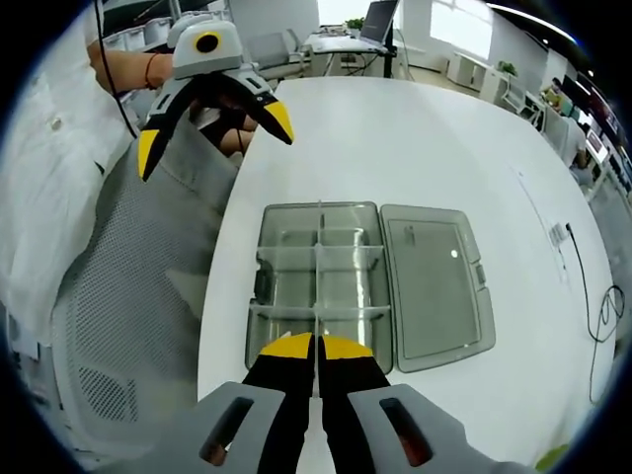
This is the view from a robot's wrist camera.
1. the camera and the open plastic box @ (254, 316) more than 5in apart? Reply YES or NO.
YES
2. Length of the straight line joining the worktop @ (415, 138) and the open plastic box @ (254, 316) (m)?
Approximately 0.399m.
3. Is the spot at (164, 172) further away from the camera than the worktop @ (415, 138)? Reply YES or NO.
NO
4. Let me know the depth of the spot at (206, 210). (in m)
Looks like 0.277m.
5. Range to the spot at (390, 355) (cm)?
14.1cm.
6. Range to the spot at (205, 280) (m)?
I'd estimate 0.243m.
